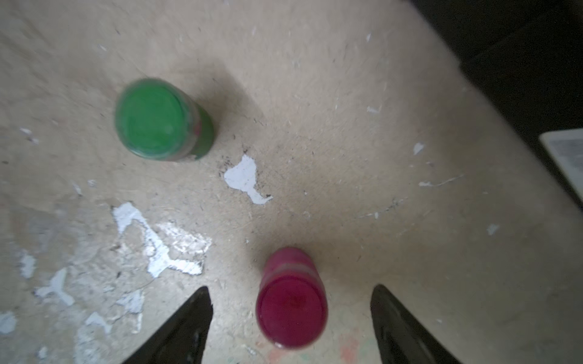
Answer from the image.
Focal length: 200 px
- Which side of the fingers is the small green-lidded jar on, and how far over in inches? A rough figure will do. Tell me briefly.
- For the small green-lidded jar: 2 inches left.
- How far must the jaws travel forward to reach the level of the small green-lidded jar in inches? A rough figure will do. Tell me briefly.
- Something like 1 inch.
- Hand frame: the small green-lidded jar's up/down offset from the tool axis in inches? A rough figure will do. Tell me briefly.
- Go 3 inches up.
